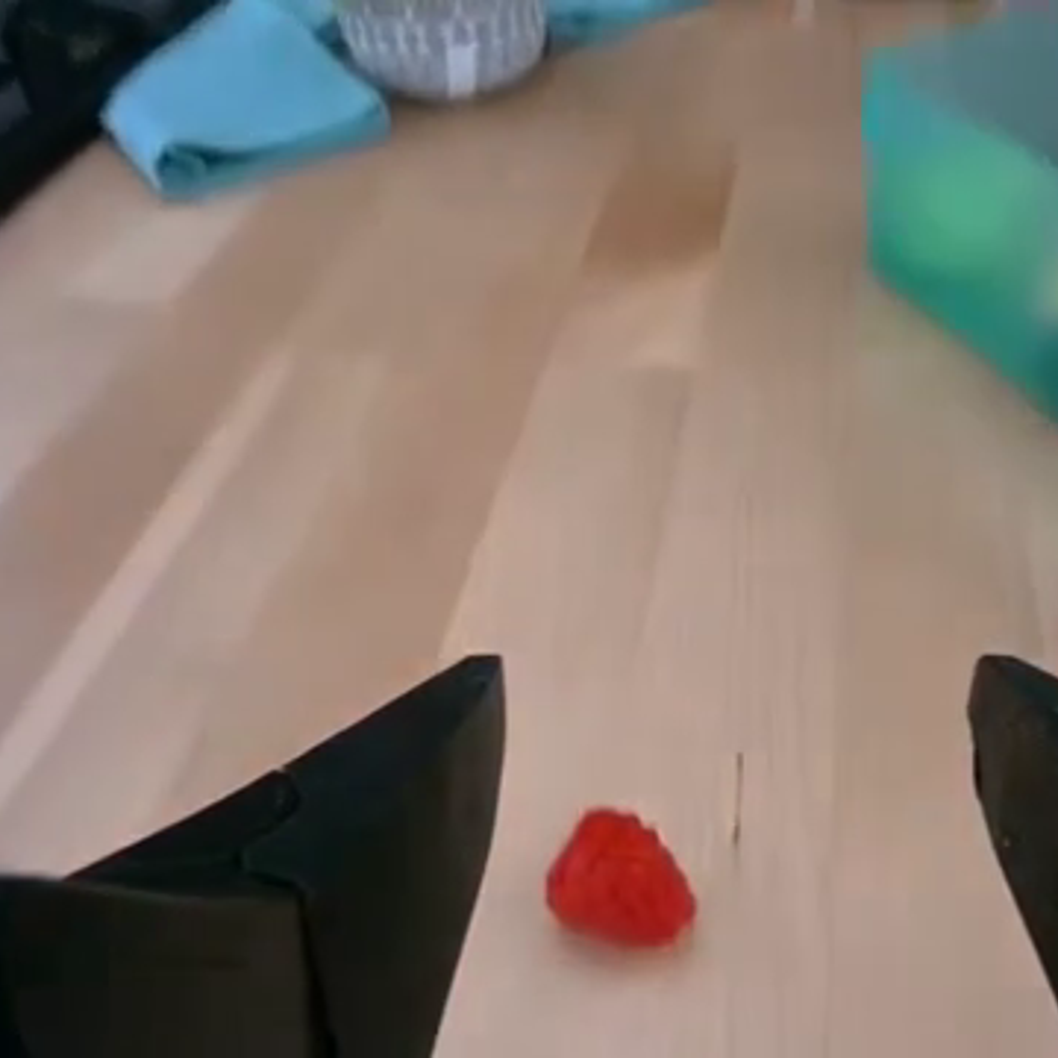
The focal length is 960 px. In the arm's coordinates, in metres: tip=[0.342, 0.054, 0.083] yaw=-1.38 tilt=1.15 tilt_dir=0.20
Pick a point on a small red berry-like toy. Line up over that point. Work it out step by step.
Small red berry-like toy: at (621, 900)
Spot straight below the gripper: (705, 992)
Gap right in the image ~ -0.014 m
Gap up in the image ~ 0.012 m
Image right, in the arm's axes = (cos(yaw), sin(yaw)) = (cos(-1.38), sin(-1.38)) = (0.190, -0.982)
Image up, in the arm's axes = (-sin(yaw), cos(yaw)) = (0.982, 0.190)
Move = gap right * image right + gap up * image up = -0.014 * (0.190, -0.982) + 0.012 * (0.982, 0.190) = (0.009, 0.016) m
New position = tip + move = (0.342, 0.054) + (0.009, 0.016) = (0.351, 0.070) m
Length of the move = sqrt(0.009**2 + 0.016**2) = 0.018 m
Lined up to begin with (within 0.02 m)? 0.018 < 0.02, so yes
